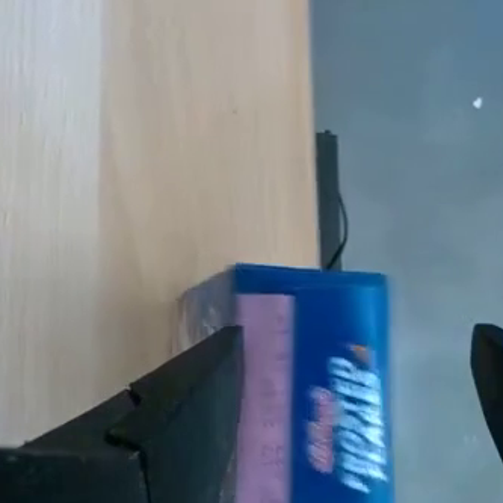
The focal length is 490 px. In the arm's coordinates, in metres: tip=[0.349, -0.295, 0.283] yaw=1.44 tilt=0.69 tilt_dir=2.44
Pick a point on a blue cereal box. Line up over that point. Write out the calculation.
Blue cereal box: at (310, 479)
Where the gripper would land: (343, 344)
Offset right in the image ≈ -0.008 m
Offset up in the image ≈ -0.031 m
Image right, in the arm's axes = (cos(yaw), sin(yaw)) = (cos(1.44), sin(1.44)) = (0.130, 0.991)
Image up, in the arm's axes = (-sin(yaw), cos(yaw)) = (-0.991, 0.130)
Move = offset right * image right + offset up * image up = -0.008 * (0.130, 0.991) + (-0.031) * (-0.991, 0.130) = (0.030, -0.012) m
Goal = tip + move = (0.349, -0.295) + (0.030, -0.012) = (0.379, -0.307) m
Distance to move = sqrt(0.030^2 + (-0.012)^2) = 0.032 m
Lined up to begin with (within 0.02 m)? 0.032 >= 0.02, so no
